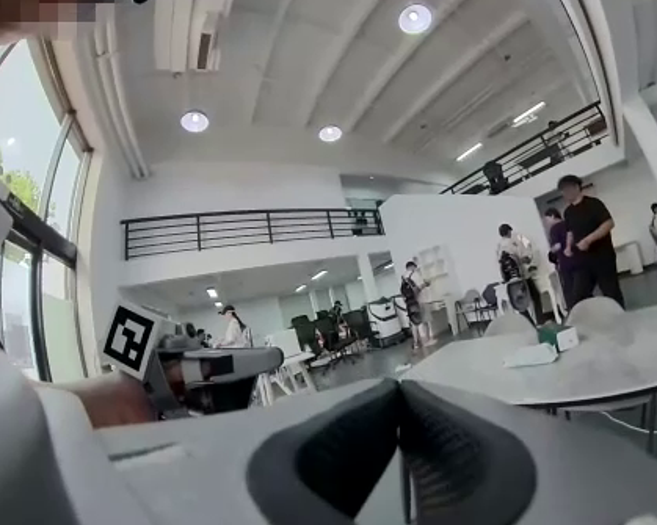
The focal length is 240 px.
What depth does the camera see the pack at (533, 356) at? 0.6 metres
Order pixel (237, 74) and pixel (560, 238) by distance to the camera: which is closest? pixel (560, 238)
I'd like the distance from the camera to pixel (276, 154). 6.5 metres
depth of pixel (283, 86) 5.3 metres
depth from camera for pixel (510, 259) 2.7 metres
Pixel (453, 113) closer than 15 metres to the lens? yes
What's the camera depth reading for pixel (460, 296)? 4.5 metres
